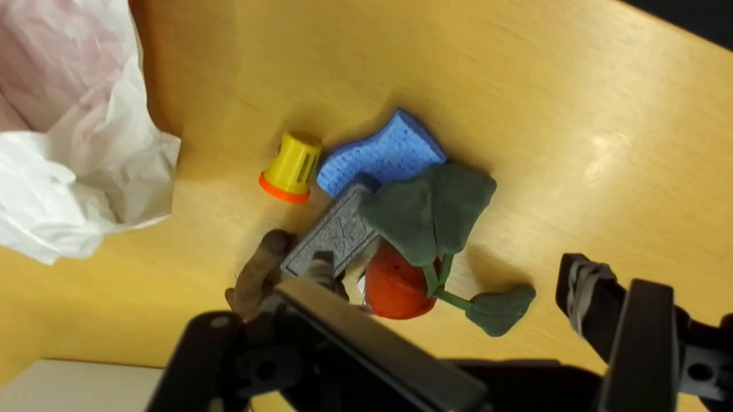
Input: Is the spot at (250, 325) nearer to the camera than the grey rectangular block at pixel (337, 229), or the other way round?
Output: the spot at (250, 325)
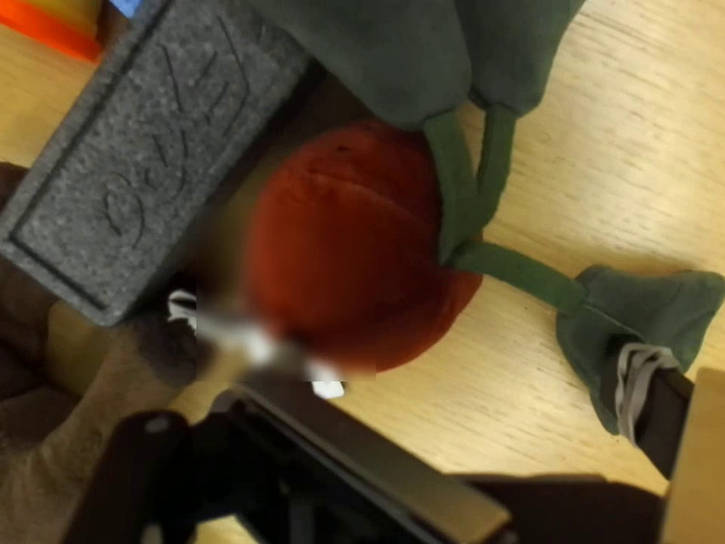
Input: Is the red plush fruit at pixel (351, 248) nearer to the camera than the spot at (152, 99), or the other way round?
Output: the red plush fruit at pixel (351, 248)
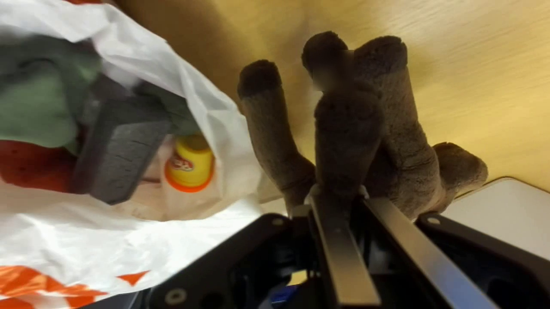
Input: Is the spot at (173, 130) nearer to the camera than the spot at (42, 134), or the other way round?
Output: the spot at (42, 134)
